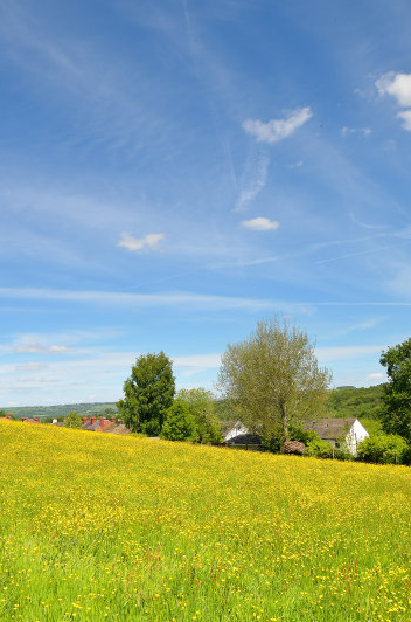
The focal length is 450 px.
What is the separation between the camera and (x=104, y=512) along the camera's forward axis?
12003 millimetres

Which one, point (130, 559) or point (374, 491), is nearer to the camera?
point (130, 559)

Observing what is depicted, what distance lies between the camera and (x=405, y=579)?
320 inches

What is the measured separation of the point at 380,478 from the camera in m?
26.4

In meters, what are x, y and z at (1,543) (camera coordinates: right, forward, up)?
(-4.11, 8.88, -4.70)

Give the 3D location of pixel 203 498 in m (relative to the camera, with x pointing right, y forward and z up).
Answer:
(-0.06, 15.38, -6.55)

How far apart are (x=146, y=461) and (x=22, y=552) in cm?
1858

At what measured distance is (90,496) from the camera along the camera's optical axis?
568 inches

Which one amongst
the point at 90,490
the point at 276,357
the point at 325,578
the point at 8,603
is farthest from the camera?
the point at 276,357

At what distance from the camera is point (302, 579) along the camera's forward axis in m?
8.08

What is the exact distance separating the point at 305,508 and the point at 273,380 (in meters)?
36.3

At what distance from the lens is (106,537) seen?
1006 centimetres

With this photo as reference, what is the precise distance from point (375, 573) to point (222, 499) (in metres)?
7.58

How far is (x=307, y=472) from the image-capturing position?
27.1 metres

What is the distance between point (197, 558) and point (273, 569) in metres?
1.50

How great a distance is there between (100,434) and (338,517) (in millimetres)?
36230

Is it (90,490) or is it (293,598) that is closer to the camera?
(293,598)

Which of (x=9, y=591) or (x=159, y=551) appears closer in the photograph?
(x=9, y=591)

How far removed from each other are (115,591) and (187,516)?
5.89m

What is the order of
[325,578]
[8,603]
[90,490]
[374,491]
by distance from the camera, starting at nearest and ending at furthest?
1. [8,603]
2. [325,578]
3. [90,490]
4. [374,491]

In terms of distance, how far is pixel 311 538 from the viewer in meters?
10.7

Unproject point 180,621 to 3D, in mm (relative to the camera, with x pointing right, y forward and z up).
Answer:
(-336, 5904, -4168)

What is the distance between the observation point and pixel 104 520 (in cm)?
1128
